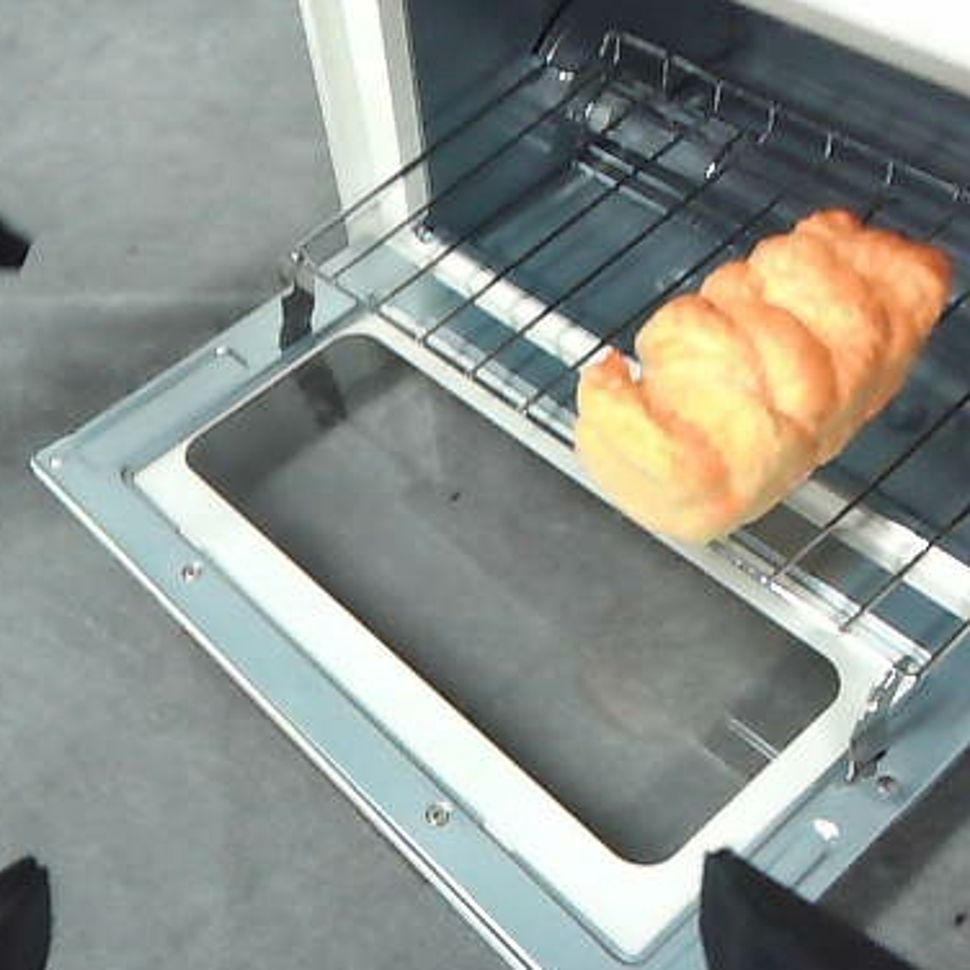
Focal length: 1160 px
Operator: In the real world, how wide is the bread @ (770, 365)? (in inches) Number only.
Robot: 2.2
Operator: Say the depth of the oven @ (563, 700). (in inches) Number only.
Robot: 15.4
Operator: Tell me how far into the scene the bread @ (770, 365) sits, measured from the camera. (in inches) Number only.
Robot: 11.5
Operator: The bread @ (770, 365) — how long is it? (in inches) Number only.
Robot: 3.9
